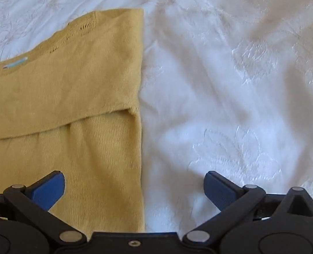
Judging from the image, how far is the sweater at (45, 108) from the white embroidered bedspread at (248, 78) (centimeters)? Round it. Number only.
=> 22
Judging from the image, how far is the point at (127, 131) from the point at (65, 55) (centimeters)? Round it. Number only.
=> 16
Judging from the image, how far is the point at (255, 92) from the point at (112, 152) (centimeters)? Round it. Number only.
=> 14
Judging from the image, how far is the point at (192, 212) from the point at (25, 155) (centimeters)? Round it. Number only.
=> 18
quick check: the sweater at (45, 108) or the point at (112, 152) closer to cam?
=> point at (112, 152)
